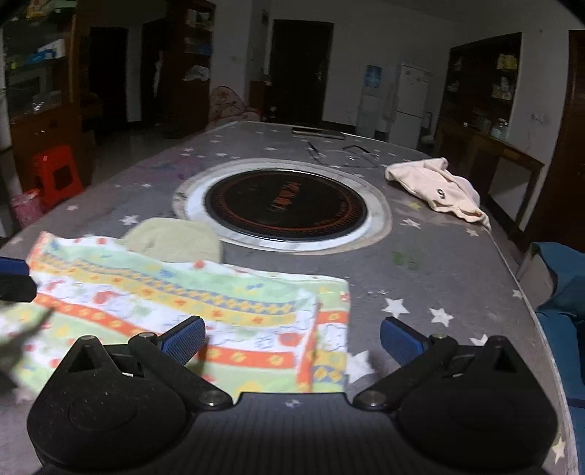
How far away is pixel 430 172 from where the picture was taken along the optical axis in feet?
1.443

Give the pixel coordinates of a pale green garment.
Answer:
(175, 238)

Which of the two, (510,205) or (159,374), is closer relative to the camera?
(159,374)

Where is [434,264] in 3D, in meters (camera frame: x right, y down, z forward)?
(0.162, 0.013, 0.281)

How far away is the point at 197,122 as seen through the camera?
3532 mm

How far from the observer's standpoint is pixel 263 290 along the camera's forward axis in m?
0.204

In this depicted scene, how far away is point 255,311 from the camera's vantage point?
188 millimetres

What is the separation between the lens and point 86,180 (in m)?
1.836

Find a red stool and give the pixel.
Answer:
(56, 175)

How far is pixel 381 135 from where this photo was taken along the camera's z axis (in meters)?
4.123

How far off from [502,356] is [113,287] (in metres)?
0.230

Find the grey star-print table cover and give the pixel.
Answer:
(438, 255)

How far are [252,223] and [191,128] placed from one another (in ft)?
12.721

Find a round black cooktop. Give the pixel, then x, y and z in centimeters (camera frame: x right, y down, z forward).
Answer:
[285,208], at (-0.9, -5.9, 36.0)

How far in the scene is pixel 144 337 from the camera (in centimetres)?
8.9

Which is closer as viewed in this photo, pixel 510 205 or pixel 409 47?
pixel 510 205

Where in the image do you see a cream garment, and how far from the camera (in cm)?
(434,190), 41.4 cm

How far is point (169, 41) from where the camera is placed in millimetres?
2510

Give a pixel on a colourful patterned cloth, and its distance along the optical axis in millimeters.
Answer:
[205,303], 186 millimeters

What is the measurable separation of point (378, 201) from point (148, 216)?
33.3 centimetres

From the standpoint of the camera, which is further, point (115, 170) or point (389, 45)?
point (389, 45)

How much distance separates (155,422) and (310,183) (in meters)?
0.430

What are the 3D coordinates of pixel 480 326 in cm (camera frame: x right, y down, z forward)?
(17.8, 7.0, 20.5)
